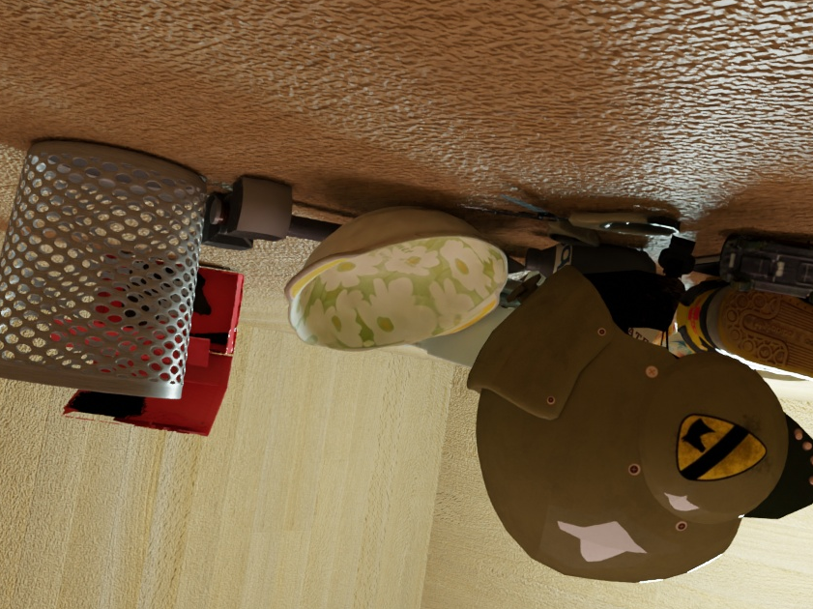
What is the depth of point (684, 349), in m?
1.016
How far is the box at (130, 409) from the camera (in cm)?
132.9
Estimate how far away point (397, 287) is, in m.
0.719
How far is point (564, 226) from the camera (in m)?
0.671
